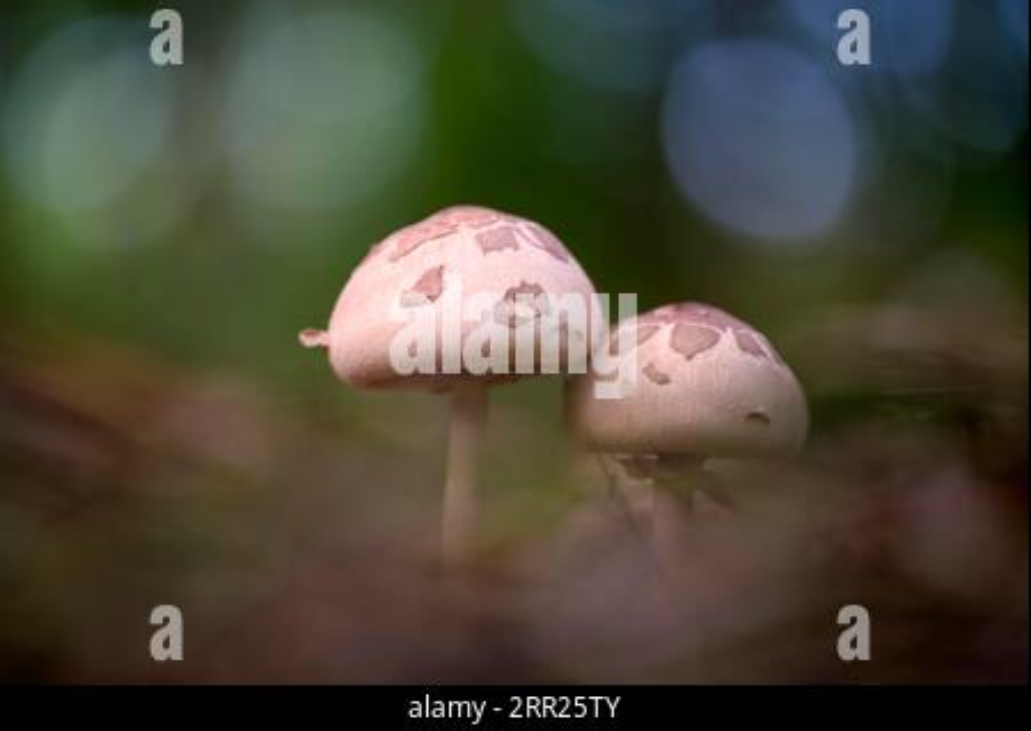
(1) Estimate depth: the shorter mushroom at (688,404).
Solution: Close to 331 millimetres.
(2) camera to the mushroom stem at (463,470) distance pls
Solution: 351 millimetres.
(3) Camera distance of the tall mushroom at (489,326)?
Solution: It's roughly 319 millimetres from the lens.
